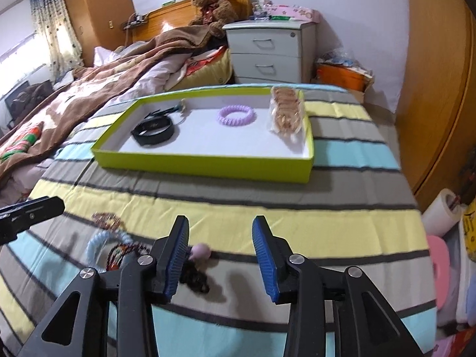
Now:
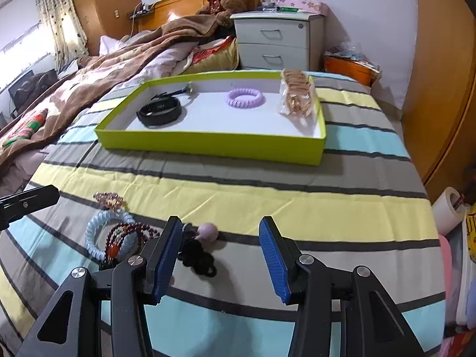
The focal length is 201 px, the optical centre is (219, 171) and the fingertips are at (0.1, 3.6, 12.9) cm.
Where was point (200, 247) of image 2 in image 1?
[193, 267]
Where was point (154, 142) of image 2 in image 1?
[148, 162]
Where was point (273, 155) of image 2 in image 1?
[263, 175]
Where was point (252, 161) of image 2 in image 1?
[243, 181]
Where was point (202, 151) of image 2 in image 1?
[194, 172]
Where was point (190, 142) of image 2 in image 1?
[182, 163]
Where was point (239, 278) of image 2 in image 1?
[232, 293]
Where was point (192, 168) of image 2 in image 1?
[185, 188]
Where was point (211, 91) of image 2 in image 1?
[203, 108]
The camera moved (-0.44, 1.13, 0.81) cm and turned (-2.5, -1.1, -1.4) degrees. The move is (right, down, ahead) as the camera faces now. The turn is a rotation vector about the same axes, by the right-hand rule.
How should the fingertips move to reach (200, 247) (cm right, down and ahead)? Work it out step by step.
Match in image 1: (193, 267)
Lens distortion: small
Corrected for the turn = (193, 267) rotated by (2.5, 1.1, 1.4) degrees = (195, 256)
Shift in y = 256 − 247 = 9 px, too small to triangulate
Depth ≈ 12.3 cm
Right of the camera ≈ -1.2 cm
Down from the camera ≈ 4.9 cm
From the fingertips = (right, down, depth) − fingertips = (-1.2, 4.9, 12.3) − (0.1, 3.6, 12.9) = (-1.3, 1.3, -0.6) cm
If I closed now, would that point be between the fingertips? maybe
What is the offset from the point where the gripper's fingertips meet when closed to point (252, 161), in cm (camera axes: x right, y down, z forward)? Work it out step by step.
Match in image 1: (243, 181)
Lens distortion: small
Corrected for the turn = (243, 181) rotated by (2.5, 1.1, 1.4) degrees = (247, 173)
Shift in y = 173 − 161 = 12 px
Pixels from centre = 173 − 171 = 2 px
Depth = (focal length × move down − pixels from centre × move ahead) / shift = (201 × 1.13 − 2 × 0.81) / 12 = (227.13 − 1.62) / 12 = 225.51 / 12 = 18.8 cm
Right of the camera = (x − centre x) × depth / focal length = (252 − 219) × 18.8 / 201 = 3.1 cm
Down from the camera = (y − centre y) × depth / focal length = (161 − 171) × 18.8 / 201 = -0.9 cm
From the fingertips = (right, down, depth) − fingertips = (3.1, -0.9, 18.8) − (0.1, 3.6, 12.9) = (3.0, -4.5, 5.9) cm
If I closed now, would that point be between the fingertips? no
